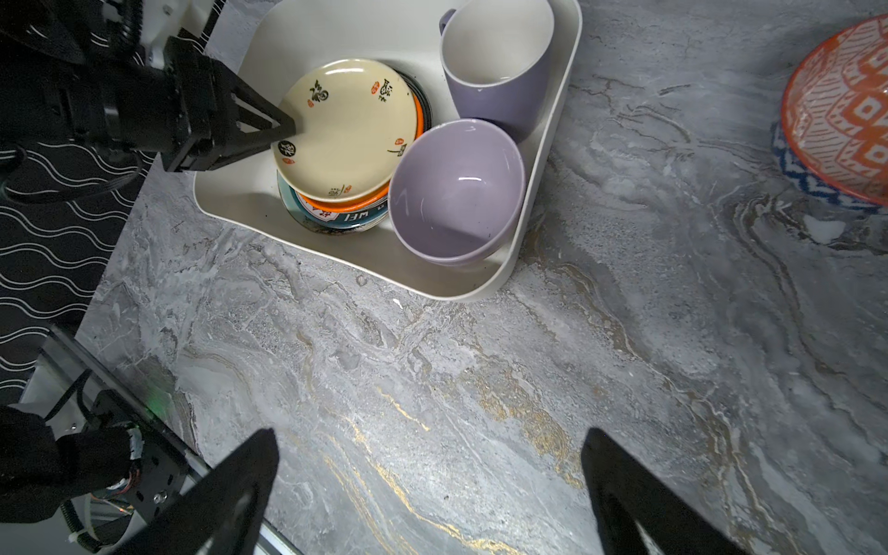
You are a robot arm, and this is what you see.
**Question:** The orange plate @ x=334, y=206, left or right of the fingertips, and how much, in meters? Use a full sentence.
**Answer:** Measured left/right from the fingertips, the orange plate @ x=334, y=206 sits 0.09 m left.

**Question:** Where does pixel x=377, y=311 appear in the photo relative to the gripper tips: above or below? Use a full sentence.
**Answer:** Pixel x=377, y=311 appears above the gripper tips in the photo.

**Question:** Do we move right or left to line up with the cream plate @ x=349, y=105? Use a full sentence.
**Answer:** With respect to the fingers, the cream plate @ x=349, y=105 is located on the left.

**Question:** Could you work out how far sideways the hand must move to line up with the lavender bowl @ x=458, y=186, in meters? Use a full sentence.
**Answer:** The lateral shift required before the jaws line up with the lavender bowl @ x=458, y=186 is 0.03 m right.

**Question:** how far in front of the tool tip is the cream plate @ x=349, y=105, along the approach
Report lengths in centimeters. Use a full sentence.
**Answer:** Along where the gripper points, the separation between its tips and the cream plate @ x=349, y=105 is 33 cm.

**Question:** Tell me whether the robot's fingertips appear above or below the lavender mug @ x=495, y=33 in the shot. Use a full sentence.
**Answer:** In the shot, the robot's fingertips are below the lavender mug @ x=495, y=33.

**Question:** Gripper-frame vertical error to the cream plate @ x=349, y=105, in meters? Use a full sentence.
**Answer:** The up/down offset of the cream plate @ x=349, y=105 from the tool axis, in the end effector's frame, is 0.08 m up.

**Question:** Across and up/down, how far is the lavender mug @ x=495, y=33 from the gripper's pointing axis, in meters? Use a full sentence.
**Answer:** Aligning the claw with the lavender mug @ x=495, y=33 in the gripper's own frame takes 0.06 m right and 0.14 m up.

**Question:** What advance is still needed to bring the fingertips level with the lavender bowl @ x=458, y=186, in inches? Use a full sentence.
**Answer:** In the pointing direction, the distance still to close between the jaws and the lavender bowl @ x=458, y=186 is 9 in.

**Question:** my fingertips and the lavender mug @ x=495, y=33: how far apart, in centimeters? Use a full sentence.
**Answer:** The gap from the gripper tips to the lavender mug @ x=495, y=33 is around 31 cm.

